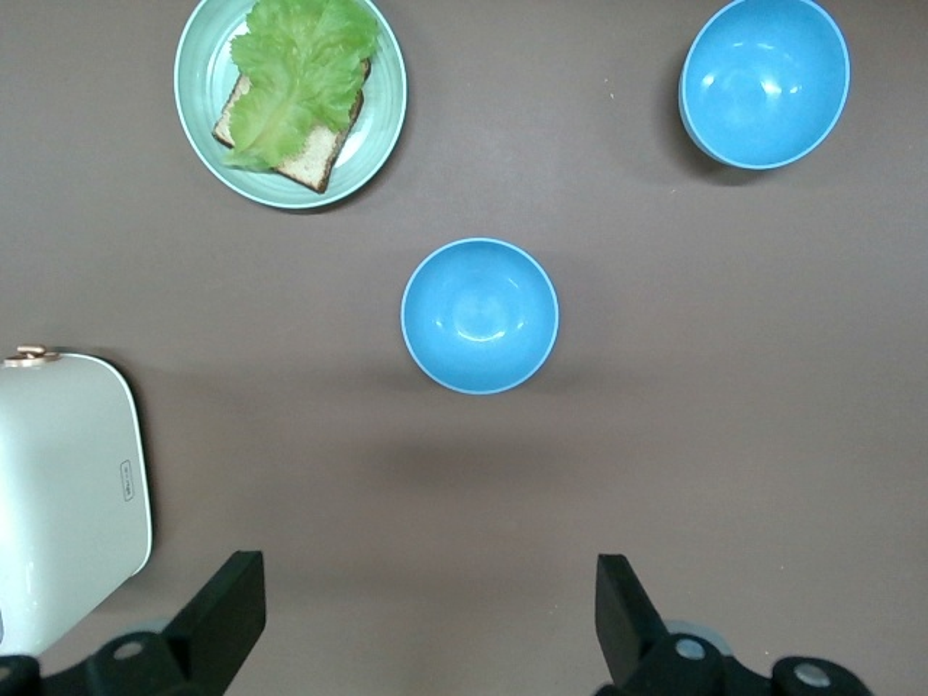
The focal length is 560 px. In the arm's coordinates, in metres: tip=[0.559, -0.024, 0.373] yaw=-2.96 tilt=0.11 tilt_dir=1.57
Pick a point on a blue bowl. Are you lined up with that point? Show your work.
Blue bowl: at (479, 315)
Spot straight below the gripper: (465, 343)
Offset right in the image ≈ 0.014 m
Offset up in the image ≈ 0.026 m
Image right, in the arm's axes = (cos(yaw), sin(yaw)) = (cos(-2.96), sin(-2.96)) = (-0.984, -0.181)
Image up, in the arm's axes = (-sin(yaw), cos(yaw)) = (0.181, -0.984)
Move = offset right × image right + offset up × image up = 0.014 × (-0.984, -0.181) + 0.026 × (0.181, -0.984) = (-0.009, -0.028) m
Target = tip + move = (0.559, -0.024) + (-0.009, -0.028) = (0.550, -0.052) m
Distance to move = √((-0.009)² + (-0.028)²) = 0.029 m
Lined up (within 0.02 m)? 0.029 ≥ 0.02, so no
